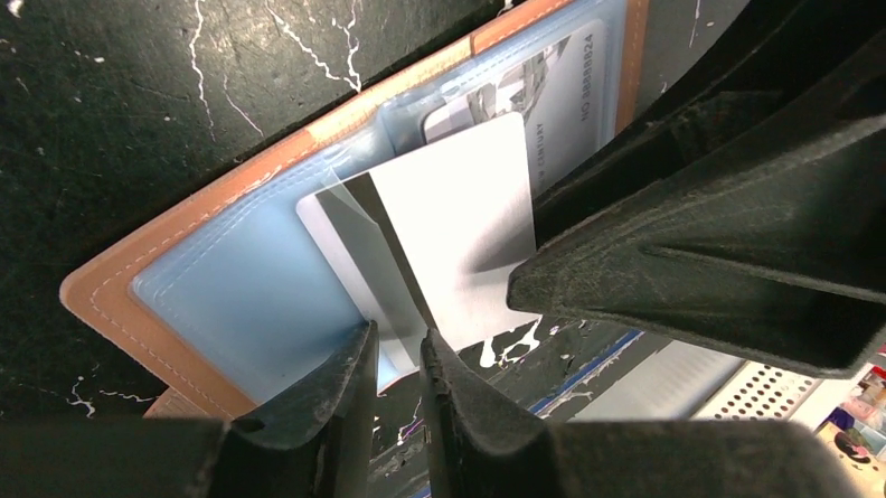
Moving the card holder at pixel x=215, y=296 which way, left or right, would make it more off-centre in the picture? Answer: Left.
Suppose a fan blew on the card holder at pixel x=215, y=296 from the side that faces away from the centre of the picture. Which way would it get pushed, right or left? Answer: Right.
